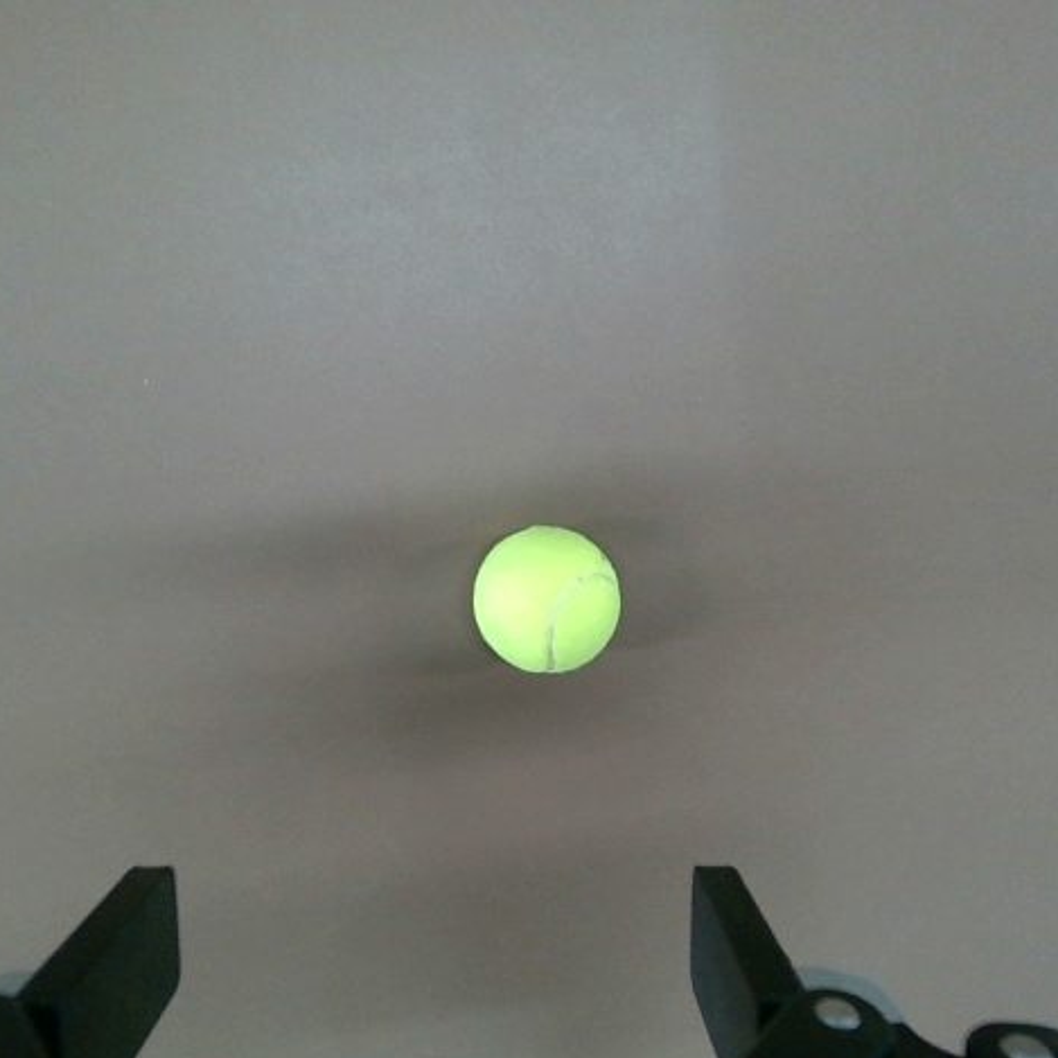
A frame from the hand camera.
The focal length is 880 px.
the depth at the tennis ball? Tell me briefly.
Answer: 370 millimeters.
